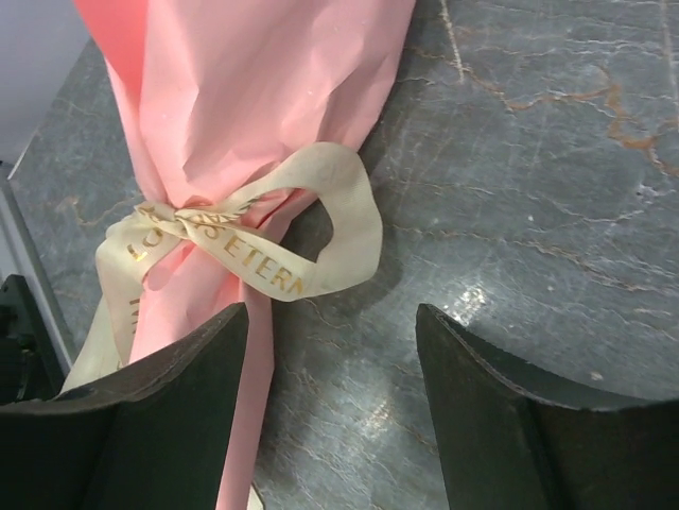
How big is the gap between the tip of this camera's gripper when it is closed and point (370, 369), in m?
0.051

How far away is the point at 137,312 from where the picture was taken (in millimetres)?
210

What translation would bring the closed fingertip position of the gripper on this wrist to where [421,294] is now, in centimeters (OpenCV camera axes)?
(3.9, -0.4, 3.3)

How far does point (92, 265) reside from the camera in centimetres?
32.2

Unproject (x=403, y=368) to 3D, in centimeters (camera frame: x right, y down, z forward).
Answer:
(2.9, 4.8, 17.9)

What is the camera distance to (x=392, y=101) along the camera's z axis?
0.214m

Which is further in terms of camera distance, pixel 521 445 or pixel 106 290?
pixel 106 290

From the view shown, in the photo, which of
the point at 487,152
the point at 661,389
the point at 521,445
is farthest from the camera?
the point at 487,152

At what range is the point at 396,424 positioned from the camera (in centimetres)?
17.5

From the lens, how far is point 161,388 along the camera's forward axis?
78 mm

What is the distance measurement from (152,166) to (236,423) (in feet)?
0.428

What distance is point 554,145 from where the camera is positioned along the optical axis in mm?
168

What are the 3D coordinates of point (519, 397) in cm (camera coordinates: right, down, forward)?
(3.1, 2.4, 6.9)

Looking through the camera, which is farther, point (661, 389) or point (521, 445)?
point (661, 389)

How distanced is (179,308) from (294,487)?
0.325 feet

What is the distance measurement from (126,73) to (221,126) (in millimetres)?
58

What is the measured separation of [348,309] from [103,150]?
0.285 m

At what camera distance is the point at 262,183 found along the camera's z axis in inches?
6.78

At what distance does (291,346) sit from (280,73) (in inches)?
5.02

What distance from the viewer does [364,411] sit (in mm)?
183

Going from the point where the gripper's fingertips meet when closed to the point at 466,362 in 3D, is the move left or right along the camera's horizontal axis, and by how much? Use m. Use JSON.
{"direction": "right", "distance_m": 0.031}

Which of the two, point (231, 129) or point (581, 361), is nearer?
point (581, 361)

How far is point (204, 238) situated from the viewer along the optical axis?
0.581ft

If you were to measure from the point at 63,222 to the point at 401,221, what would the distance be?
32.0 centimetres

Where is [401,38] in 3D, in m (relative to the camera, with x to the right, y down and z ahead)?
(0.030, -0.102, 0.193)

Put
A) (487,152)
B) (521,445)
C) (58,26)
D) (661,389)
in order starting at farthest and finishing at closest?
(58,26) → (487,152) → (661,389) → (521,445)

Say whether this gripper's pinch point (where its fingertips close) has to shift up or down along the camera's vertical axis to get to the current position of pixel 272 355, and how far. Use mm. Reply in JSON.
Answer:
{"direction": "down", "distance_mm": 27}
